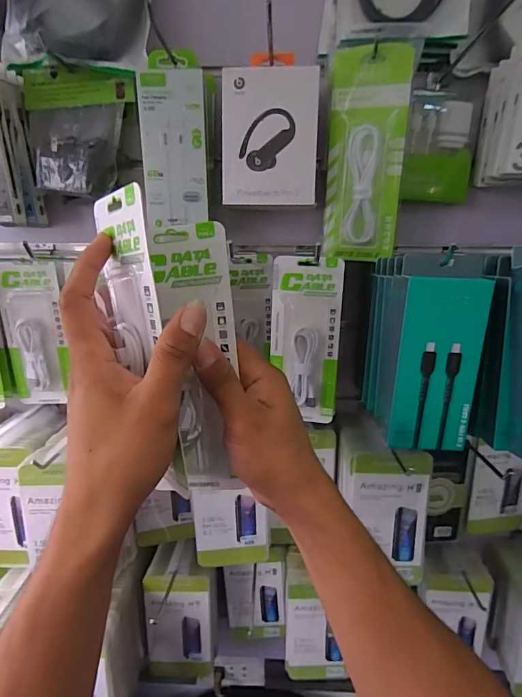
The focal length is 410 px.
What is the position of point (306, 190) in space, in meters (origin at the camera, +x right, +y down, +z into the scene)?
(0.047, -0.163, 0.422)

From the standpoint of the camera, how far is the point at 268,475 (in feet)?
0.89

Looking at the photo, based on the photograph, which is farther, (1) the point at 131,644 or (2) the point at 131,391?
(1) the point at 131,644

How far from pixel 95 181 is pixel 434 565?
2.166 feet

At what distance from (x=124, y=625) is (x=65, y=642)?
0.35m

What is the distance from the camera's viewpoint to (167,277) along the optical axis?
0.980 ft

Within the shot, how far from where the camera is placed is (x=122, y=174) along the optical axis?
49.0 centimetres

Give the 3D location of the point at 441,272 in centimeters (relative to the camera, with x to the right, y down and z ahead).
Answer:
(15.7, -6.6, 35.6)

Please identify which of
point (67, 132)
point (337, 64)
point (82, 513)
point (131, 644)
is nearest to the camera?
point (82, 513)

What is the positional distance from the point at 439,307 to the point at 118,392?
0.853 ft

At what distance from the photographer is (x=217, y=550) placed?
1.682ft

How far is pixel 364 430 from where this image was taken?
51.8cm

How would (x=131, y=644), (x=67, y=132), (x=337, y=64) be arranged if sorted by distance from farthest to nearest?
(x=131, y=644) > (x=67, y=132) > (x=337, y=64)

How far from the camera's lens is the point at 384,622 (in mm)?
263

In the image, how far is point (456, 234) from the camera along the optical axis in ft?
1.68

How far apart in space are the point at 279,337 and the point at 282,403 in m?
0.21

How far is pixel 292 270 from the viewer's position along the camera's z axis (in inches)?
18.25

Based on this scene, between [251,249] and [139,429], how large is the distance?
0.37 meters

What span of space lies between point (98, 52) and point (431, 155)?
0.37m

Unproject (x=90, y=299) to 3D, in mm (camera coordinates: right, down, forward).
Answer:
(-106, -30, 254)

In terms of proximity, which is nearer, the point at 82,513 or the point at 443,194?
the point at 82,513

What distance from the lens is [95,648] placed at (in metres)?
0.26

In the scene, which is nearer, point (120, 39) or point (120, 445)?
point (120, 445)
